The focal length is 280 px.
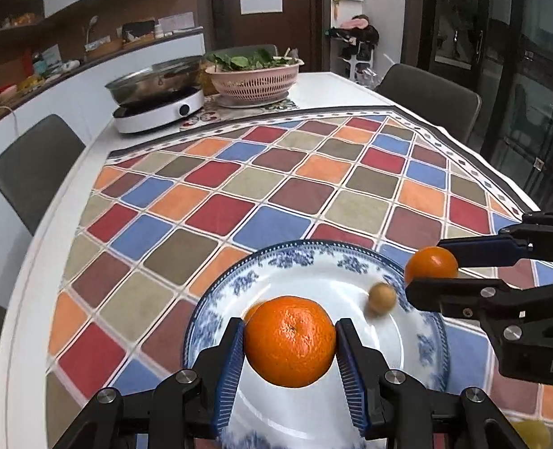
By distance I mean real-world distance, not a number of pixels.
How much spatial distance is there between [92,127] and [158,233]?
1.70 m

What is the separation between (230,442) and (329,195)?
299mm

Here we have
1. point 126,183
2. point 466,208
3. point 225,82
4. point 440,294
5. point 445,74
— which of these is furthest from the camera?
point 445,74

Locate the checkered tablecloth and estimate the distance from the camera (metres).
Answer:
[275, 193], 0.363 metres

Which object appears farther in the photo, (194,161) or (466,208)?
(194,161)

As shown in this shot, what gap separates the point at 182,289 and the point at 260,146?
11.83 inches

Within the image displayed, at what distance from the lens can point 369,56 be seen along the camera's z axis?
1.71 m

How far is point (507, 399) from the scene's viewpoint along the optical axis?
0.455 ft

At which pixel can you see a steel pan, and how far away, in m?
[156, 84], 0.524 m

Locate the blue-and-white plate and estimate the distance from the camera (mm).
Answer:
[423, 346], 185 mm

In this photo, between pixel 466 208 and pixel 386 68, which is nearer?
pixel 466 208

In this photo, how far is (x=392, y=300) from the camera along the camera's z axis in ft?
0.69

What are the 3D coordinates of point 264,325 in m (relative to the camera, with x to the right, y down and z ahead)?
(-0.005, 0.037, 0.097)

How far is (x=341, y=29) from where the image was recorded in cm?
165.6

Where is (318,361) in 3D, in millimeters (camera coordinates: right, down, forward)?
(15, 49, 90)

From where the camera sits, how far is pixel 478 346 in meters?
0.18

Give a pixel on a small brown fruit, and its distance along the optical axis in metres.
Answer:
(382, 298), 0.211 metres

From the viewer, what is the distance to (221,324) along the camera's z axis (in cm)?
21.7

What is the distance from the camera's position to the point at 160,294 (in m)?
0.25

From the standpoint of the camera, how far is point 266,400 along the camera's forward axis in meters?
0.17

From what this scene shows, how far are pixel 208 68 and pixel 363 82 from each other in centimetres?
152.4
